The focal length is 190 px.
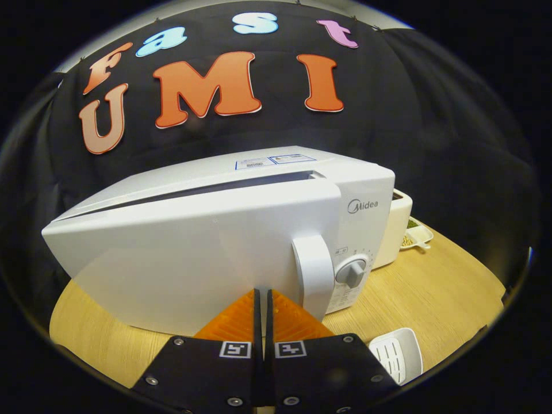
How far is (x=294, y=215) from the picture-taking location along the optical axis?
0.12 m

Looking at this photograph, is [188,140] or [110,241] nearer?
[110,241]

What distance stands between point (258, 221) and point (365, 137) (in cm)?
68.8

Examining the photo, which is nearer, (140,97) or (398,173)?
(140,97)

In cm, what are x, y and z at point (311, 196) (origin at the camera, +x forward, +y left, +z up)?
(11.8, -2.2, 0.7)

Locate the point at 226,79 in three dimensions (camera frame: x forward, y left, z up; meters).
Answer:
(0.445, 0.142, 0.463)

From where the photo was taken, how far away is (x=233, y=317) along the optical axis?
9.4cm

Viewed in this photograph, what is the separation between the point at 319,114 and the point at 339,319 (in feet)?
2.12

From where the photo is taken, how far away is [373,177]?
0.14 m

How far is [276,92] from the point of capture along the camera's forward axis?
0.50m

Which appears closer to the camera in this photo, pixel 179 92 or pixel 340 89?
pixel 179 92

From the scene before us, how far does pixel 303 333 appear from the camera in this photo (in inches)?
3.09

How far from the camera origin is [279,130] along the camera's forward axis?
55.7cm

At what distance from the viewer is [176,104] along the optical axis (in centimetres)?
44.7

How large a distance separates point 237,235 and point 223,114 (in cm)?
53.4

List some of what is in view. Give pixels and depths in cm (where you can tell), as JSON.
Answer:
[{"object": "cream appliance", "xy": [397, 227], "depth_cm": 27.7}, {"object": "white slotted dish", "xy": [397, 353]}, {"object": "white microwave", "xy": [233, 230], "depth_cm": 11.6}, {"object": "wooden table", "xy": [440, 287]}, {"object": "round knob", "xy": [351, 271], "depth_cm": 17.8}, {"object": "door handle", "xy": [314, 273], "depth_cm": 11.4}]

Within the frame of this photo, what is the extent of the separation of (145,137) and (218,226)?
598 millimetres

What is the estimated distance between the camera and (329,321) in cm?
22.7
